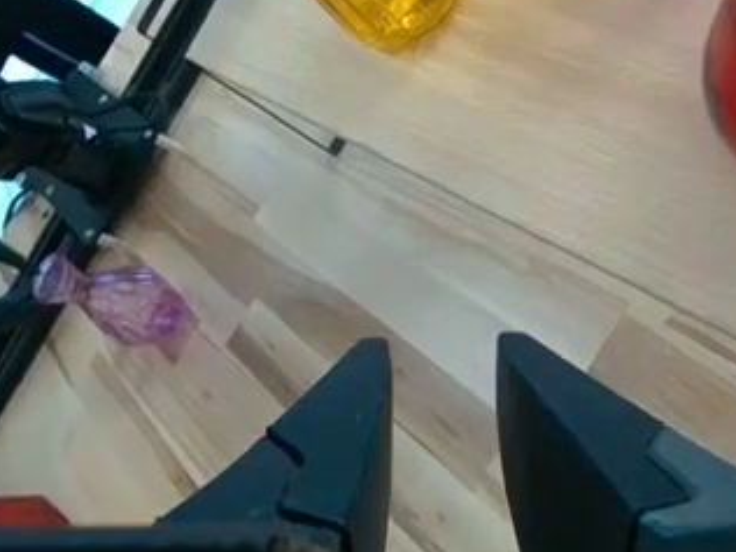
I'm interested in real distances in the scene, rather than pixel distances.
Operator: I'm wondering how far point (392,159) is from point (392,26). Tell me briefly.
Robot: distance from point (392,26) to point (392,159) is roughly 58 mm
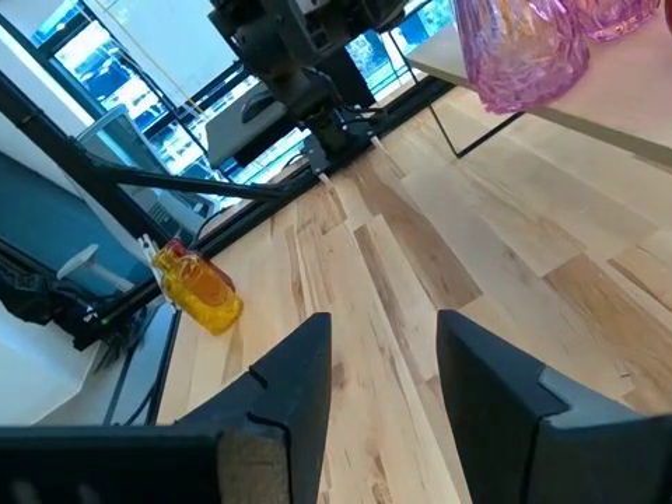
Operator: I'm wondering how far point (650,343) is from point (100,275). Tell me briefly.
Robot: distance from point (100,275) to point (650,343) is roughly 2048 mm
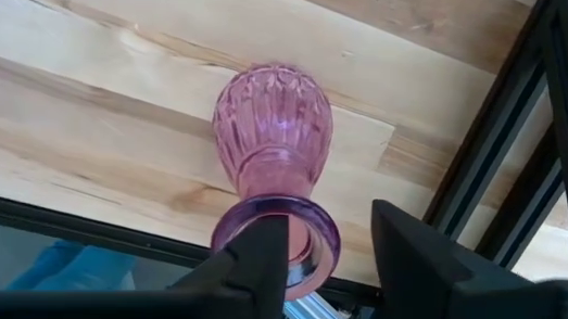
Operator: I'm wondering how far point (509,105) is from point (290,37). Tell me briefly.
Robot: distance from point (290,37) to point (509,105) is roughly 143 mm
